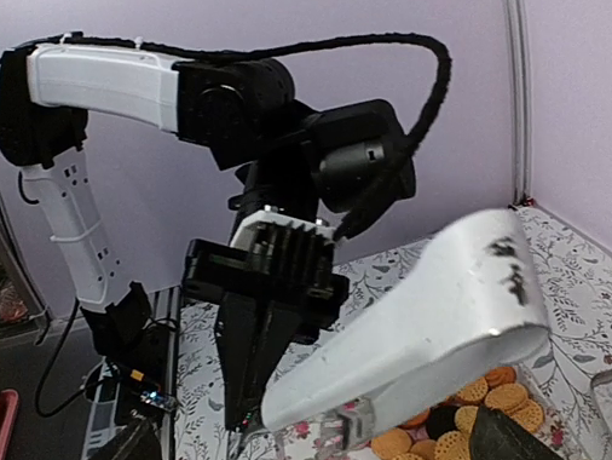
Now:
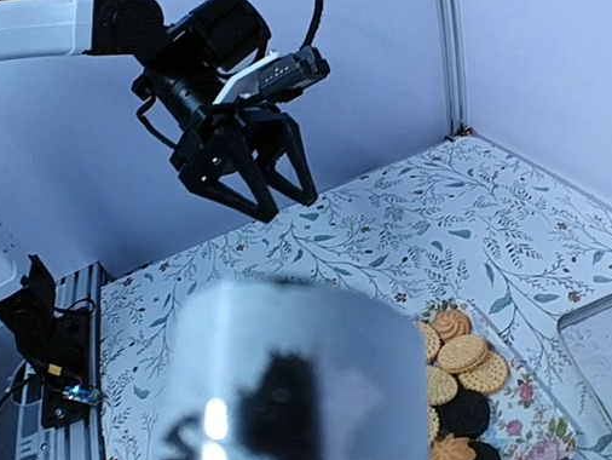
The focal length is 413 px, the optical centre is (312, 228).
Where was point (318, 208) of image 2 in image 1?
[390, 262]
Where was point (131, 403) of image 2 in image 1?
[204, 413]
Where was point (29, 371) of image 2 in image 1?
[105, 373]
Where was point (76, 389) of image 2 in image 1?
[153, 394]
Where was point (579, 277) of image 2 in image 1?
out of view
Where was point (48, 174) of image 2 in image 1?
[145, 200]
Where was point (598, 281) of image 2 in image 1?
out of view
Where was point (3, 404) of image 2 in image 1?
[74, 399]
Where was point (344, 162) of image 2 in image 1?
[415, 222]
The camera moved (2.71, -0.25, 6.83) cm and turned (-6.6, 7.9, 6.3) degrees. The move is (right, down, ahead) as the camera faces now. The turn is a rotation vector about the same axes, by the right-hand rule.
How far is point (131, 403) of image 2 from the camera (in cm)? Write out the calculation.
Match in image 1: (204, 413)
Lens distortion: too large to triangulate
Depth by eye ≈ 40.5 cm
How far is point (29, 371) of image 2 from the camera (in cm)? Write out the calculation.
Match in image 1: (105, 373)
Lens distortion: too large to triangulate
Depth by eye ≈ 46.5 cm
